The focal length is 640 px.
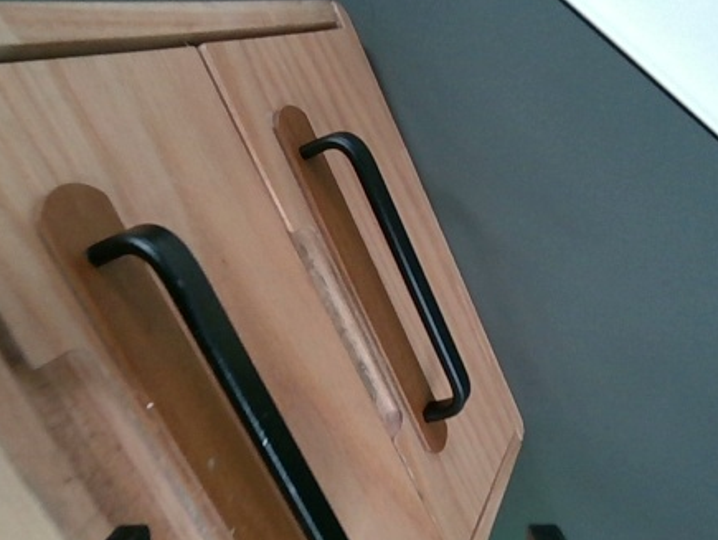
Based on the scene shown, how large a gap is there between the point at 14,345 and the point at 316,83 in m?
0.235

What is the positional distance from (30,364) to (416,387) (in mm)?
221

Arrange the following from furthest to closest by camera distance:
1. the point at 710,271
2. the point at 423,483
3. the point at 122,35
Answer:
the point at 710,271
the point at 423,483
the point at 122,35

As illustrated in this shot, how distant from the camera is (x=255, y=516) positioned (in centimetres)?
23.4

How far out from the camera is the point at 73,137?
22.2 centimetres

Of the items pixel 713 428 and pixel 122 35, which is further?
pixel 713 428

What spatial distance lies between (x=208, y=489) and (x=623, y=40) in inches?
12.66

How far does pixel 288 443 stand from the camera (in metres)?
0.215

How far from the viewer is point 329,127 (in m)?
0.364

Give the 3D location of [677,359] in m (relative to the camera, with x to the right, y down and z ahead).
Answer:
(0.213, 0.060, 0.416)

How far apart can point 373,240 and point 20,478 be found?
22.7cm

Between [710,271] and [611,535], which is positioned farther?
[611,535]

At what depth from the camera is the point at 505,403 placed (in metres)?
0.470

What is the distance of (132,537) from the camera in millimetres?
130

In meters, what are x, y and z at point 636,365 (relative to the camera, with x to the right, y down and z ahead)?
(0.192, 0.066, 0.430)

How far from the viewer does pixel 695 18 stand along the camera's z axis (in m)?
0.346

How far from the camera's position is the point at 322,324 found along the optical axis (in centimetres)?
31.1

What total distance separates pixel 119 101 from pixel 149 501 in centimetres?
14.5

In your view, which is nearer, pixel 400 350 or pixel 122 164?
pixel 122 164

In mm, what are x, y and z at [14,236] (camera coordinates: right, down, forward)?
(-103, -10, 192)

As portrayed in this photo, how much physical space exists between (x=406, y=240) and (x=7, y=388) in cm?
19.9

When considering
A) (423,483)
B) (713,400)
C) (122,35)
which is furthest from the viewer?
(713,400)

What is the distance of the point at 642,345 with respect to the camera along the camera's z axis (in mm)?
423
